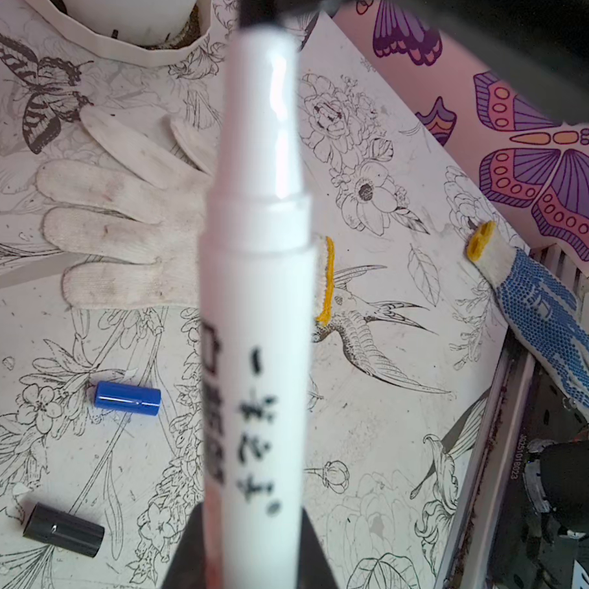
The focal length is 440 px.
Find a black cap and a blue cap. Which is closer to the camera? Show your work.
Black cap: at (57, 529), depth ≈ 19.8 cm
Blue cap: at (118, 396), depth ≈ 23.4 cm
Compare the depths: 19.8 < 23.4
Closer: black cap
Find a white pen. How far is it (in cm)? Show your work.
Pixel: (243, 564)
Endpoints: (199, 349), (310, 350)
Apparent size = sqrt((310 - 199)^2 + (350 - 349)^2) = 111 px
Physical size ≈ 1.3 cm
Depth = focal length * physical size / apparent size = 440 * 1.3 / 111 = 5.2 cm
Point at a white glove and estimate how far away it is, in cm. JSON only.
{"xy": [161, 197], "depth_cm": 30.0}
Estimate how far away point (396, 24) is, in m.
0.52
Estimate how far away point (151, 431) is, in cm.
24.4
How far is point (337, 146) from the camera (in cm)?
42.4
